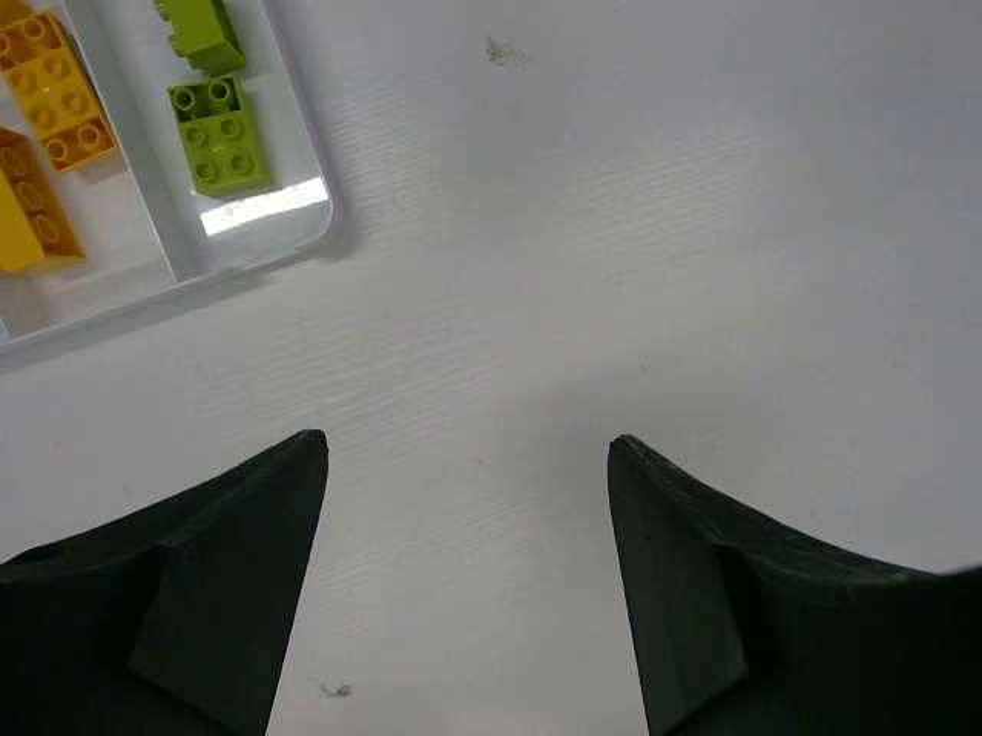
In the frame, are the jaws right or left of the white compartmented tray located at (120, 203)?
right
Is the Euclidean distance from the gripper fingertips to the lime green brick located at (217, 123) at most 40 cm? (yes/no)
yes
